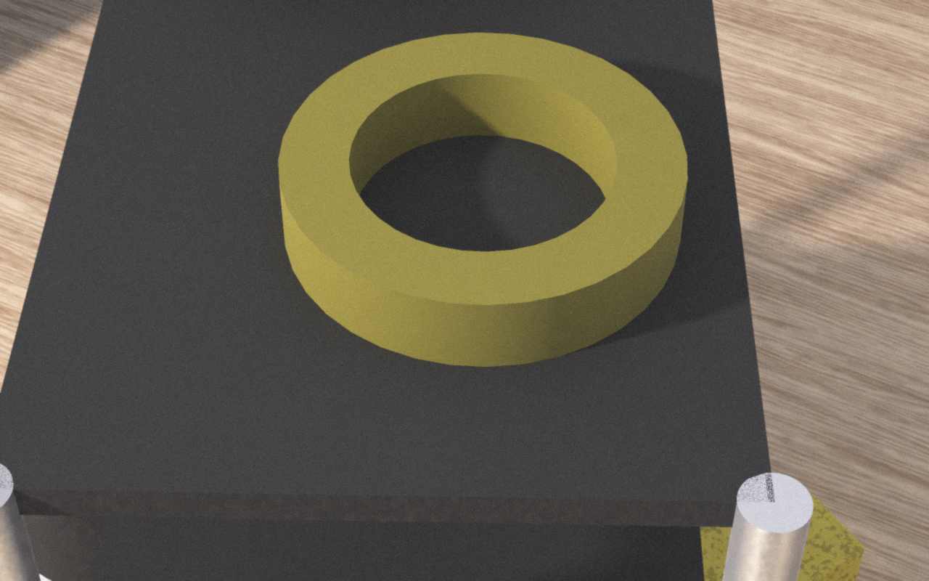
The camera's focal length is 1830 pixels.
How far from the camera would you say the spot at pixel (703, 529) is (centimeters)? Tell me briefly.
From the viewpoint of this photo, the spot at pixel (703, 529) is 108.5 centimetres away.
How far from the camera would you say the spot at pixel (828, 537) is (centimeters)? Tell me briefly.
From the viewpoint of this photo, the spot at pixel (828, 537) is 108.0 centimetres away.
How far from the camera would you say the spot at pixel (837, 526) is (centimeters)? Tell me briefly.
From the viewpoint of this photo, the spot at pixel (837, 526) is 108.5 centimetres away.
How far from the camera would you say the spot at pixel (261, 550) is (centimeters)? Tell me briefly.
From the viewpoint of this photo, the spot at pixel (261, 550) is 61.7 centimetres away.
